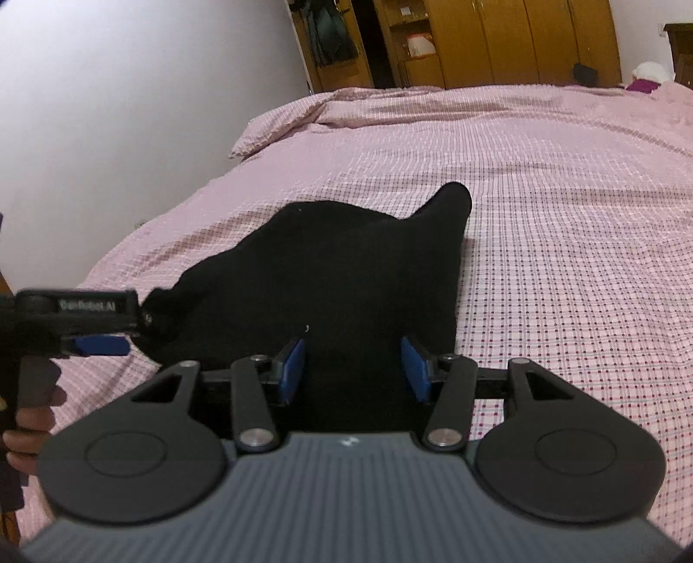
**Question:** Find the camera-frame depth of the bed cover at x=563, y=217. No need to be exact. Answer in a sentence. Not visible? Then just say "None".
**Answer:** The bed cover at x=563, y=217 appears at a camera distance of 277 mm.

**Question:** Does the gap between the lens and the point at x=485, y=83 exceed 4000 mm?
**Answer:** No

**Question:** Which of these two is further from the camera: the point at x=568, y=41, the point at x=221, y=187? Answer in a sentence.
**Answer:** Measured from the camera, the farther of the point at x=568, y=41 and the point at x=221, y=187 is the point at x=568, y=41.

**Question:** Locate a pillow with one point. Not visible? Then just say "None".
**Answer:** x=282, y=130

